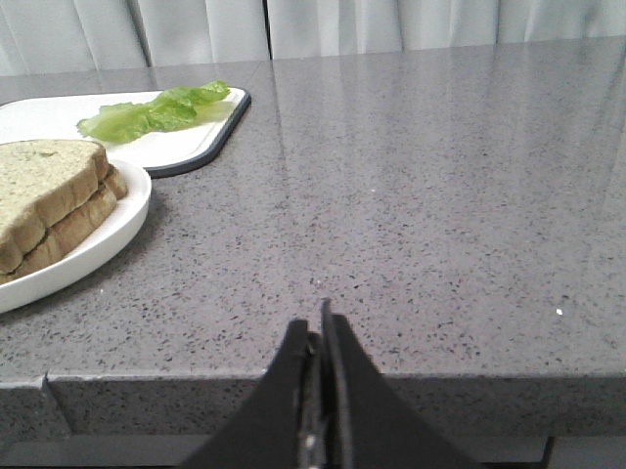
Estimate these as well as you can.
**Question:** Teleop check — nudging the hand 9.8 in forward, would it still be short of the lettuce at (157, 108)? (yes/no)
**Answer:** yes

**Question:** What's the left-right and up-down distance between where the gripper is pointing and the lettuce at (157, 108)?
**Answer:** left: 5.9 in, up: 0.4 in

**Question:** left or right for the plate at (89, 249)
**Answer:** left

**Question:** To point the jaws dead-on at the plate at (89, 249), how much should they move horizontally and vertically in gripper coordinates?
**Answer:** left: 4.7 in, down: 1.3 in

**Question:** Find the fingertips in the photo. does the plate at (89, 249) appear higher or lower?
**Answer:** higher

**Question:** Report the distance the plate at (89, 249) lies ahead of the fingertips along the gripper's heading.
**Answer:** 5.3 in

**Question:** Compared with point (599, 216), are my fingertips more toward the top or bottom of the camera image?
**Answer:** bottom

